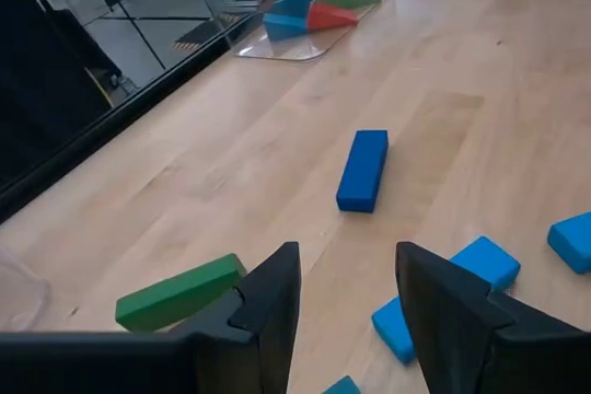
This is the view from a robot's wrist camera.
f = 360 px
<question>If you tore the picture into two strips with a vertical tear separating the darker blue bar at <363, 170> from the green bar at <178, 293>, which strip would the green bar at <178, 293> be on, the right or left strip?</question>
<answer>left</answer>
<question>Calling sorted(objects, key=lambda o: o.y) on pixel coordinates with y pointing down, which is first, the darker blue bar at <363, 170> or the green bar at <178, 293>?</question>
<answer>the darker blue bar</answer>
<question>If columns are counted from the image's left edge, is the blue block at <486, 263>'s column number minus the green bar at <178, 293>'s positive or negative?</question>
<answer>positive</answer>
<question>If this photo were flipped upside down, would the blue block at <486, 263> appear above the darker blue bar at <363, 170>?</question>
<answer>yes</answer>
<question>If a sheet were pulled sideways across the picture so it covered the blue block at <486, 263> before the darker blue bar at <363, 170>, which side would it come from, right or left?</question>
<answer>right</answer>
